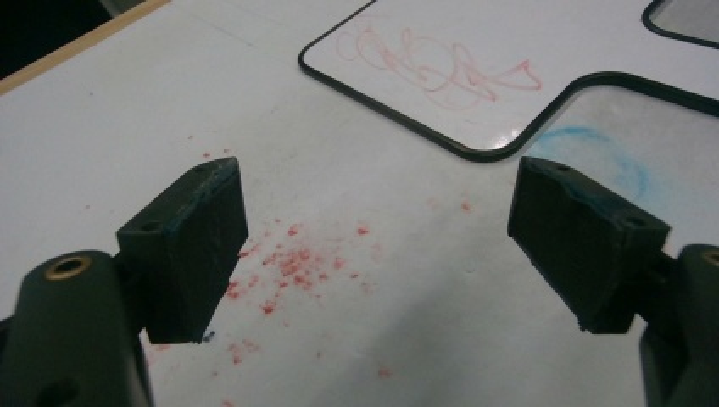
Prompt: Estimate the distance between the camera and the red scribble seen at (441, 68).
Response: About 21.0 centimeters.

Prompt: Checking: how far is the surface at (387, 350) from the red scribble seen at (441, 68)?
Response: About 15.6 centimeters.

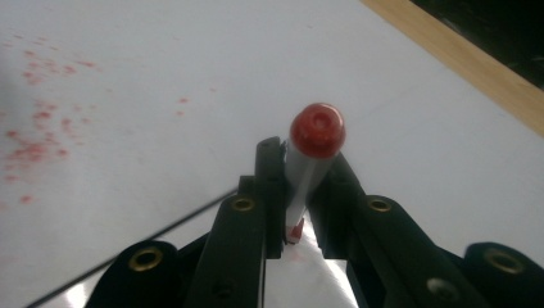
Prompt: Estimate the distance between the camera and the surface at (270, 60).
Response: About 24.1 centimeters.

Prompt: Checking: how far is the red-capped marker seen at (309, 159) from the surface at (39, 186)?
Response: About 17.0 centimeters.

